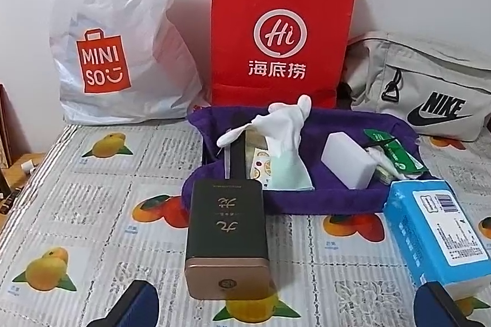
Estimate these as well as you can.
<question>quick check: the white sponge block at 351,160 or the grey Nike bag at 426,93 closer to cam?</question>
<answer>the white sponge block</answer>
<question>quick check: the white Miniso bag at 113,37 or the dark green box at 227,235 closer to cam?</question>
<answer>the dark green box</answer>
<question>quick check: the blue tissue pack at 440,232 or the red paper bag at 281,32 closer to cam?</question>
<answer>the blue tissue pack</answer>
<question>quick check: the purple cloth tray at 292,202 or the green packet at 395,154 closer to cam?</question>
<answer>the purple cloth tray</answer>
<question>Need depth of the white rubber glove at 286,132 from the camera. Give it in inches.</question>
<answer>around 17.6 in</answer>
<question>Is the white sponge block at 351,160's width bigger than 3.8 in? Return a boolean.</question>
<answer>false</answer>
